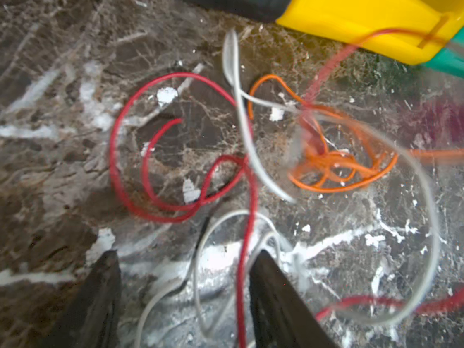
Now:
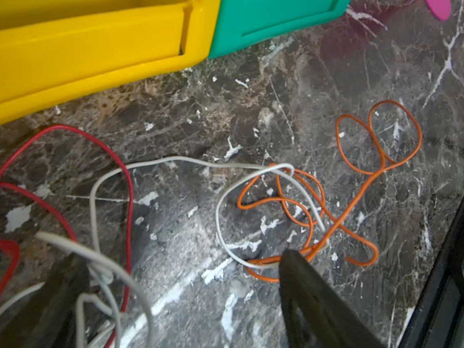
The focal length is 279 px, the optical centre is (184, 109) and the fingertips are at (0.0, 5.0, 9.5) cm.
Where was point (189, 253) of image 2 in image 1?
[360, 212]
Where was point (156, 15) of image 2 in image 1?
[424, 10]
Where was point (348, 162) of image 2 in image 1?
out of view
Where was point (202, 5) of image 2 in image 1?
[458, 19]
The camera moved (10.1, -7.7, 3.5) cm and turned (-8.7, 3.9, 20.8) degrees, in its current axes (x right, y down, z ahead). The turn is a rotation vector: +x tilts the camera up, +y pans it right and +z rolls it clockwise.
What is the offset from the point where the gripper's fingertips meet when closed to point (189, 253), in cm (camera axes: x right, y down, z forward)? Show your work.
Same point in image 1: (360, 212)
Lens distortion: small
With the camera's turn undone = (360, 212) rotated by (8.7, -3.9, -20.8) degrees = (347, 104)
Disparity in x = 347 − 189 = 158 px
Pixels from centre = 347 − 184 = 163 px
Depth = (focal length × move right − pixels from centre × move ahead) / disparity = (279 × 10.1 − 163 × 3.5) / 158 = (2817.9 − 570.5) / 158 = 2247.4 / 158 = 14.2 cm
Right of the camera ≈ 0.3 cm
Down from the camera ≈ 6.9 cm
From the fingertips = (right, down, depth) − fingertips = (0.3, 6.9, 14.2) − (0.0, 5.0, 9.5) = (0.3, 1.9, 4.7) cm
Would the fingertips close on that exact spot? no
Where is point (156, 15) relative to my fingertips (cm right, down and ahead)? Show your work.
Same point in image 1: (424, 10)
Lens distortion: small
With the camera's turn undone = (424, 10) rotated by (8.7, -3.9, -20.8) degrees = (354, -115)
Disparity in x = 354 − 156 = 198 px
Pixels from centre = 354 − 184 = 170 px
Depth = (focal length × move right − pixels from centre × move ahead) / disparity = (279 × 10.1 − 170 × 3.5) / 198 = (2817.9 − 595) / 198 = 2222.9 / 198 = 11.2 cm
Right of the camera ≈ -1.1 cm
Down from the camera ≈ -3.5 cm
From the fingertips = (right, down, depth) − fingertips = (-1.1, -3.5, 11.2) − (0.0, 5.0, 9.5) = (-1.1, -8.5, 1.7) cm
Would the fingertips close on that exact spot? no
